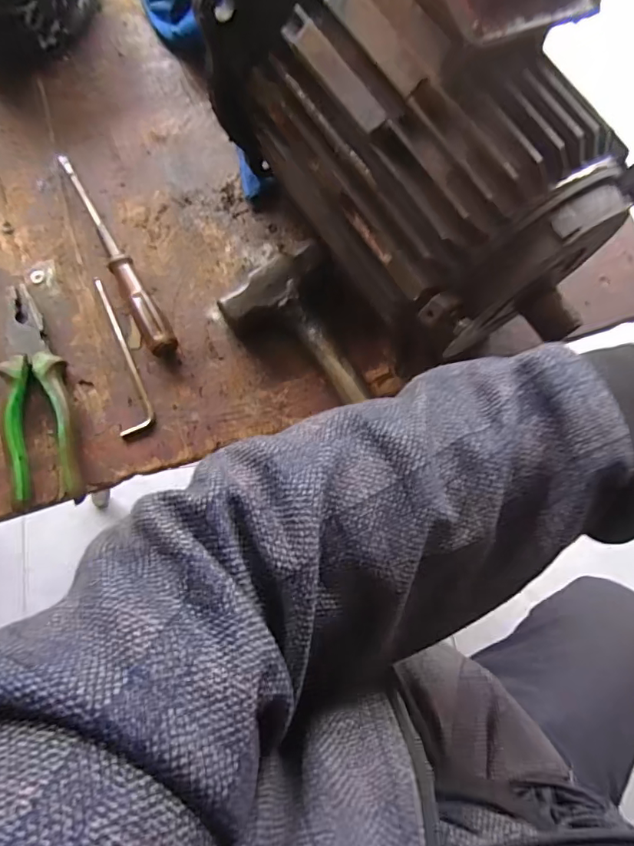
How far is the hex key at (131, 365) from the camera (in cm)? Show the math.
Edge pixels: (98, 278), (127, 441)
Physical span across the view ≈ 14.7 cm
Span in the image = sqrt((127 - 98)^2 + (441 - 278)^2) = 166 px
Focal length ≈ 500 px
Distance = focal length * physical span / span in the image = 500 * 14.7 / 166 = 44.3 cm
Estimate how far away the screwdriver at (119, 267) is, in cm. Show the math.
Edge pixels: (66, 156), (166, 354)
Physical span across the view ≈ 20.1 cm
Span in the image = sqrt((166 - 66)^2 + (354 - 156)^2) = 222 px
Distance = focal length * physical span / span in the image = 500 * 20.1 / 222 = 45.3 cm
